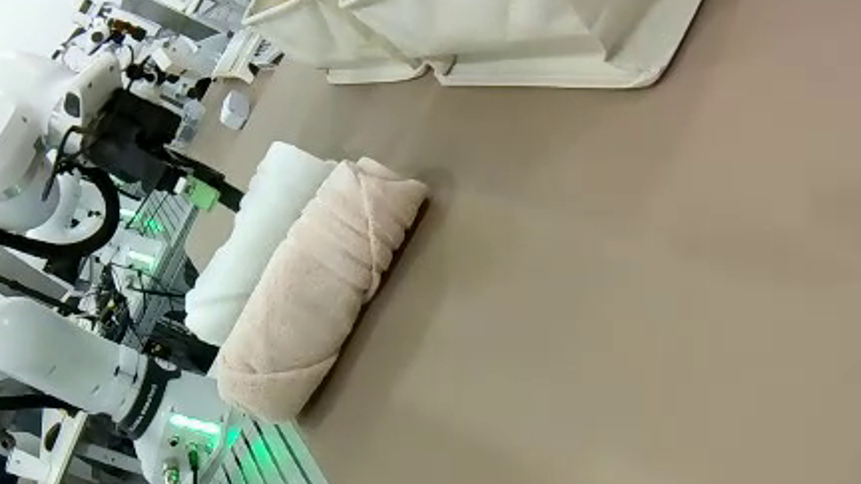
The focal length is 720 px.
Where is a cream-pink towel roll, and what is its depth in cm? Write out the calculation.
Pixel: (323, 271)
Opposite edges: (247, 412), (383, 166)
Span in pixels = sqrt((383 - 247)^2 + (412 - 166)^2) = 281 px
True span ≈ 21.7 cm
Depth = focal length * true span / span in pixels = 720 * 21.7 / 281 = 55.6 cm
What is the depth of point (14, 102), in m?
0.688
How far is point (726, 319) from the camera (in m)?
0.286
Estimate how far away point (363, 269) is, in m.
0.537
